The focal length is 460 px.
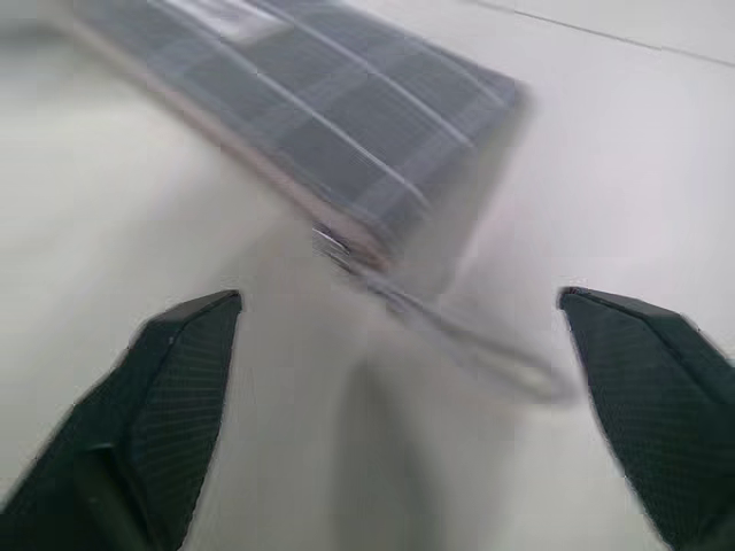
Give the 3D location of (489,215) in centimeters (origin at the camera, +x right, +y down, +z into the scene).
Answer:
(4.6, -2.2, 16.3)

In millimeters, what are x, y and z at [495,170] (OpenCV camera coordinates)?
(52, -41, 175)

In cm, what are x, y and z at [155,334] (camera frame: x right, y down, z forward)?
(-3.2, 0.9, 7.1)

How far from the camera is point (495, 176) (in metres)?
0.17

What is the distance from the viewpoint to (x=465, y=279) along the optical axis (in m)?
0.15

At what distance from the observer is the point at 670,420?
0.07 m

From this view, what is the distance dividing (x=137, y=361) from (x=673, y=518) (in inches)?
3.23

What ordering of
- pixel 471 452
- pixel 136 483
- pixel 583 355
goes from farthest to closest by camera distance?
1. pixel 471 452
2. pixel 583 355
3. pixel 136 483

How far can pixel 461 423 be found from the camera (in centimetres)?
12.5

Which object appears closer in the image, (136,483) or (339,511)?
(136,483)

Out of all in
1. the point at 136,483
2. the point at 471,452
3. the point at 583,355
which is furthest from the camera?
the point at 471,452

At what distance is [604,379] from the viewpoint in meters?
0.09

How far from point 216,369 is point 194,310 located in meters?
0.01

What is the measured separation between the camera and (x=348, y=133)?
149mm

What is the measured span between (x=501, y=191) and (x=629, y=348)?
0.10 m

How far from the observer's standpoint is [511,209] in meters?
0.17

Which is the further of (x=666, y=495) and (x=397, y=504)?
(x=397, y=504)

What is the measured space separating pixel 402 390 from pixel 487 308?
0.122 ft

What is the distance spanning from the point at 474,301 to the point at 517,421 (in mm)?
38

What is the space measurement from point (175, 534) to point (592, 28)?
287mm

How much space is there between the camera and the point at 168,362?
0.07 meters

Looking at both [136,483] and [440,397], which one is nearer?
[136,483]

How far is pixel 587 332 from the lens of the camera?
92 millimetres
